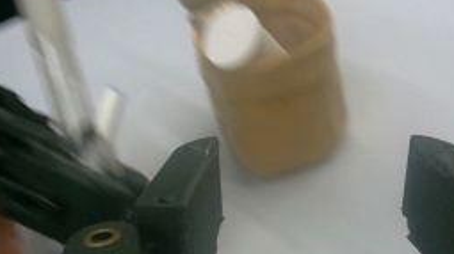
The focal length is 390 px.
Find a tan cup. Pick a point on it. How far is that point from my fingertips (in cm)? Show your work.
Where the fingertips would meet: at (316, 191), depth ~ 11.2 cm
Tan cup: at (276, 100), depth ~ 17.6 cm
Ahead = object depth - fingertip depth = 17.6 - 11.2 = 6.4 cm
Right of the fingertips ~ -1.3 cm
Down from the fingertips ~ -3.7 cm
Total distance = sqrt(ahead**2 + right**2 + down**2) = sqrt(6.4**2 + (-1.3)**2 + (-3.7)**2) = 7.5 cm
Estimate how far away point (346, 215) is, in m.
0.20
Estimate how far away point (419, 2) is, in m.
0.32
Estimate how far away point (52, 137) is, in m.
0.14
